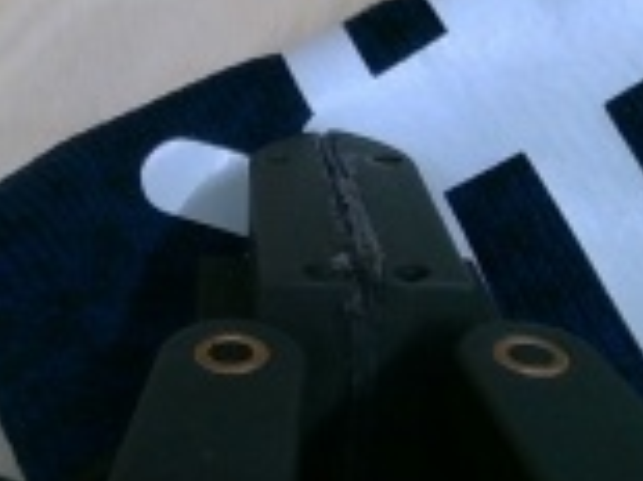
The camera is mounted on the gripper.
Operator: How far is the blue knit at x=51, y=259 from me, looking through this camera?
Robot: About 10.0 centimeters from the camera.
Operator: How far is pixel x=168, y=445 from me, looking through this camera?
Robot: About 6.2 centimeters from the camera.
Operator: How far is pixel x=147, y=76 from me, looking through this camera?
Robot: About 13.4 centimeters from the camera.
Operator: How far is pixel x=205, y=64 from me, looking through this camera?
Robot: About 13.7 centimeters from the camera.
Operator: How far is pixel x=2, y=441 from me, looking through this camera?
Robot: About 9.7 centimeters from the camera.
